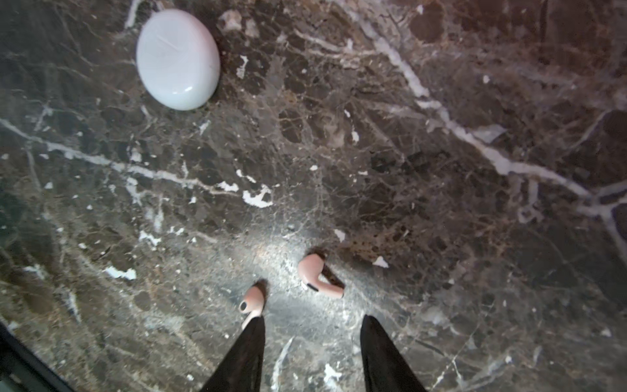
For the jaws to reach the marble, they need to travel 10.9 centimeters to the left, 1.2 centimeters up and 8.2 centimeters forward.
To be level with the earbud at column 312, row 264, the gripper must still advance 4.0 centimeters.
Lining my fingers up with the earbud at column 312, row 264 takes a sideways move of 0.2 centimeters to the right.
